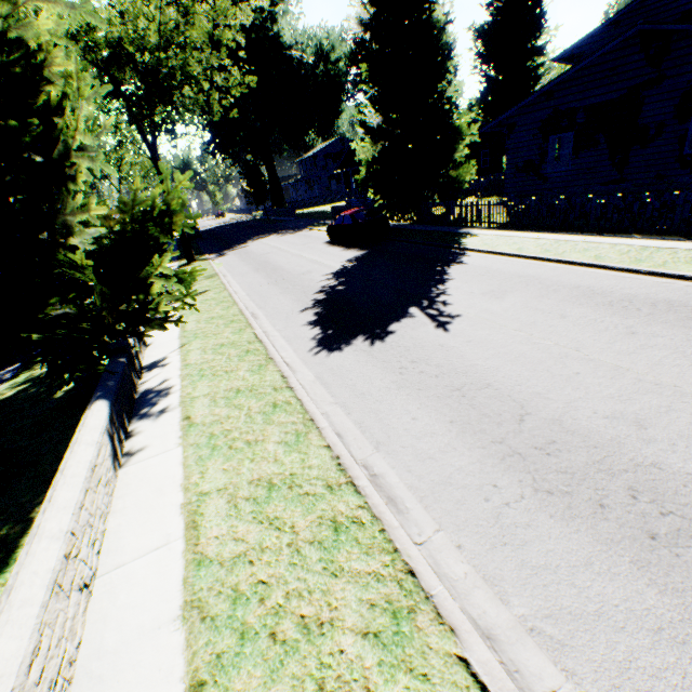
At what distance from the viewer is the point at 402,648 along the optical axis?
8.56ft

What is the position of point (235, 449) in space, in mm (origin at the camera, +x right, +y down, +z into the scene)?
(-1613, 1503, 5035)

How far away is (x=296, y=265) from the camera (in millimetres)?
16844

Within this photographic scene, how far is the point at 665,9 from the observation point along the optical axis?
1886 centimetres

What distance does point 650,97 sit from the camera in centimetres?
1388

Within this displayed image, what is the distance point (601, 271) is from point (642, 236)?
362 cm

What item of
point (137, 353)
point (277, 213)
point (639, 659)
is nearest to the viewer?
point (639, 659)

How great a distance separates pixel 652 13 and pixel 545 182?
40.7 ft

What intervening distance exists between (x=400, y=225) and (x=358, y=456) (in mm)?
20132

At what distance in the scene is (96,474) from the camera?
4.35 meters

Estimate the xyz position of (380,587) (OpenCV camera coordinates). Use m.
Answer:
(0.30, 2.11, 3.02)

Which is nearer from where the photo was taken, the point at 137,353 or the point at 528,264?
the point at 137,353

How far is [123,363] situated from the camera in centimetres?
698

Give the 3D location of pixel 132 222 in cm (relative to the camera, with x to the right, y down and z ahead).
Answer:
(-468, -271, 758)

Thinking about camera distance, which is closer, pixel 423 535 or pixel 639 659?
pixel 639 659

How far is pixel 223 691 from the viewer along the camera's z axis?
8.41 feet

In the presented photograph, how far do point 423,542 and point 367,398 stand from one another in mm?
2636

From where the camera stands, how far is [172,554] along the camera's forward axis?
3.67 metres

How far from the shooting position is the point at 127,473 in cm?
498

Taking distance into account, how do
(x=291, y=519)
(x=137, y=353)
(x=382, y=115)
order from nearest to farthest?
1. (x=291, y=519)
2. (x=137, y=353)
3. (x=382, y=115)

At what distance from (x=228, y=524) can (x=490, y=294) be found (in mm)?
7975

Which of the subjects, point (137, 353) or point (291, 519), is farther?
point (137, 353)

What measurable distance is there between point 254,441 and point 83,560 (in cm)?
221
